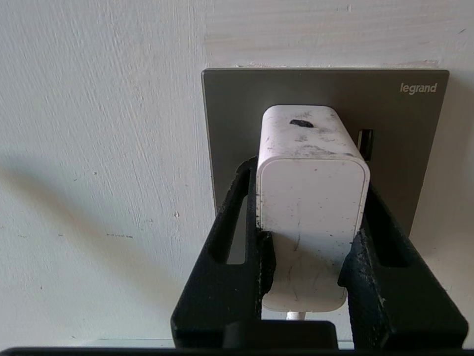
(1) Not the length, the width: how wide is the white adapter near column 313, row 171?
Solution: 2.9 cm.
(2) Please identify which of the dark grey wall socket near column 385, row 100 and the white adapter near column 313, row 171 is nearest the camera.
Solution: The white adapter.
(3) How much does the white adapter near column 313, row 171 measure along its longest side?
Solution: 7.1 cm.
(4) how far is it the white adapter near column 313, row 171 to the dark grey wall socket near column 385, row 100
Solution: 5.1 cm.
